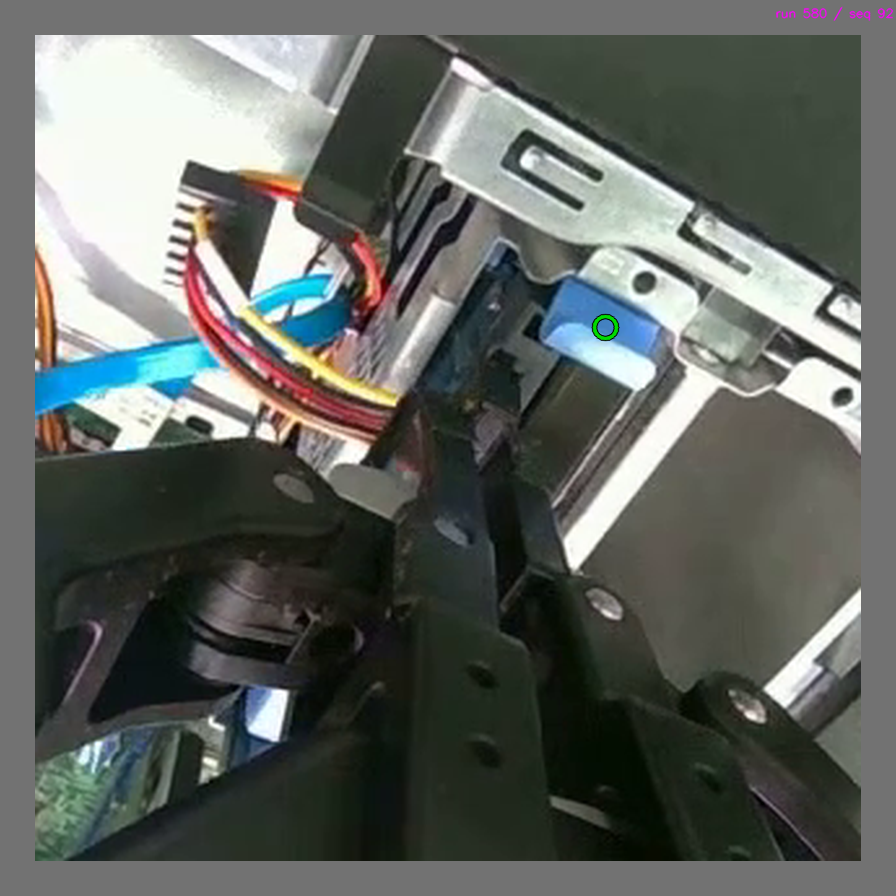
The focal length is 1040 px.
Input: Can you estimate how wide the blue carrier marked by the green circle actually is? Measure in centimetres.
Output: Roughly 1.0 cm
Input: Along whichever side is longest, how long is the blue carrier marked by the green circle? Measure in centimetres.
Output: Roughly 1.7 cm
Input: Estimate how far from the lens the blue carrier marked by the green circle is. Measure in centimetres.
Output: Roughly 14.3 cm
